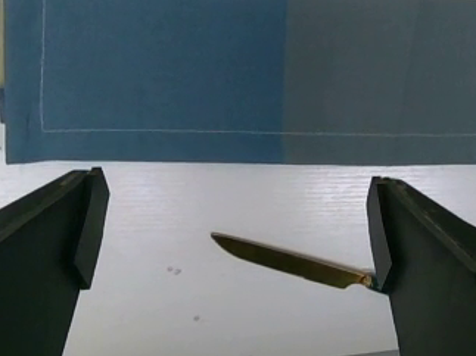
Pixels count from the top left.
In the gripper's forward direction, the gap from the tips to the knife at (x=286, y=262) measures 3.7 inches.
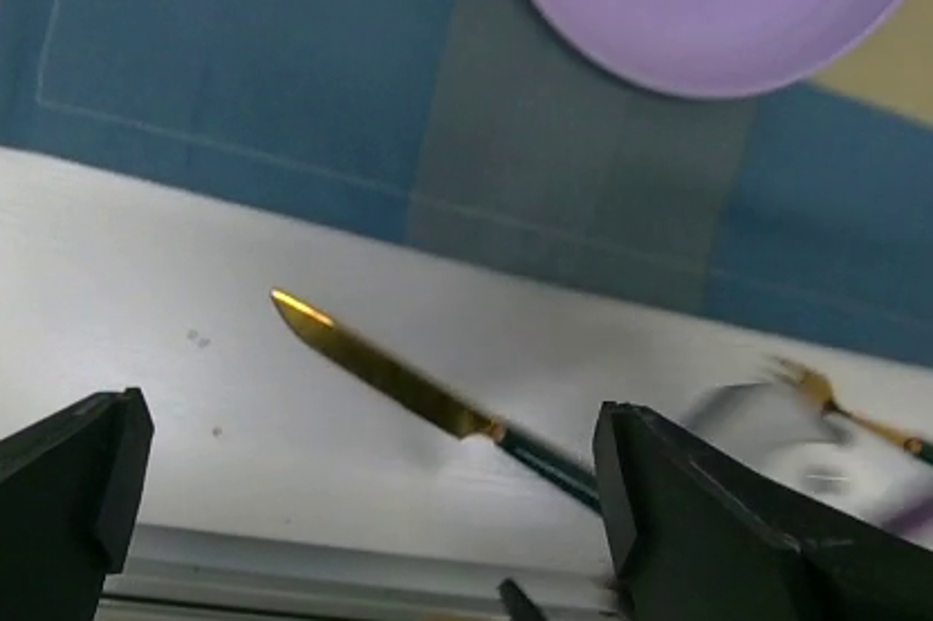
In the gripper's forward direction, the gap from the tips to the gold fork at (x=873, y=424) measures 5.9 inches.
